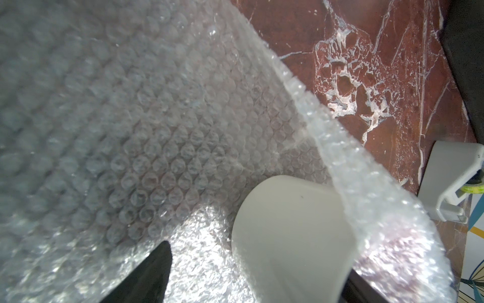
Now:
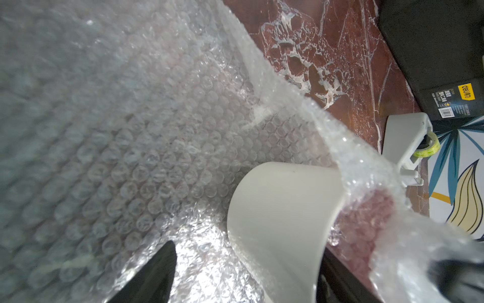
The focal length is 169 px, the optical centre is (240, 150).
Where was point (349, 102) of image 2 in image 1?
[395, 125]
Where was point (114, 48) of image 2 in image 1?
[183, 69]
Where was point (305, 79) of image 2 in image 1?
[352, 100]
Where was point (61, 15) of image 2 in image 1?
[144, 40]
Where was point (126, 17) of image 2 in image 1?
[195, 40]
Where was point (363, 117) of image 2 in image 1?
[407, 141]
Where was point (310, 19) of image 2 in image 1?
[366, 35]
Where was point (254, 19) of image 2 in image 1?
[310, 37]
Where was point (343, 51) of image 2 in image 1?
[396, 70]
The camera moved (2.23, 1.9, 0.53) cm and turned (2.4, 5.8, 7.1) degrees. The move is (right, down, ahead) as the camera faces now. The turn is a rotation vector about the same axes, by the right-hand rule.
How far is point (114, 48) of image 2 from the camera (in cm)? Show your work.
Same point in image 1: (183, 69)
Lens distortion: small, but non-square pixels can throw off triangulation
Estimated depth ~ 10.2 cm
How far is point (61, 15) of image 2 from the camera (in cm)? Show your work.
Same point in image 1: (144, 40)
Lens distortion: small, but non-square pixels can throw off triangulation
Estimated depth ~ 9.0 cm
